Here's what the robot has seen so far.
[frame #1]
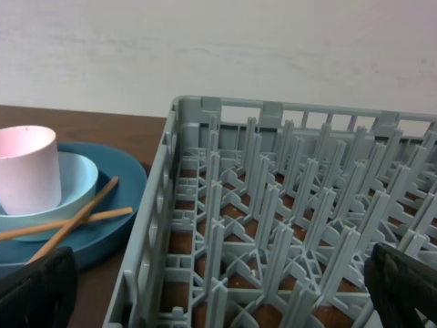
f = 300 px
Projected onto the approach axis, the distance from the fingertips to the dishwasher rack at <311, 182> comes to 225 mm.
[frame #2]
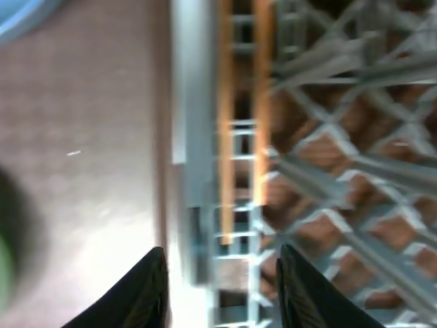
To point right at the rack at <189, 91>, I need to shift 9 mm left and 52 mm up.
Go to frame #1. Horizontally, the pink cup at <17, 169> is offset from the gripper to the left.
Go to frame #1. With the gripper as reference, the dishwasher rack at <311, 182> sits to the right.
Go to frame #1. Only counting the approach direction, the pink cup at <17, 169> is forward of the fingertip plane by 178 mm.
